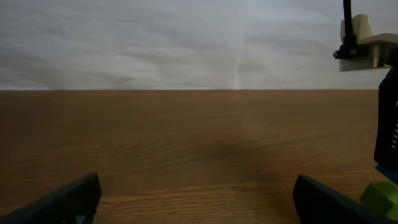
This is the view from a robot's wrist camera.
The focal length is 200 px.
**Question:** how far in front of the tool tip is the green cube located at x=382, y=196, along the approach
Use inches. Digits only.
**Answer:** 3.8

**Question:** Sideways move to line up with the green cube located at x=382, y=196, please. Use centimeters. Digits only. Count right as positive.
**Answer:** 20.0

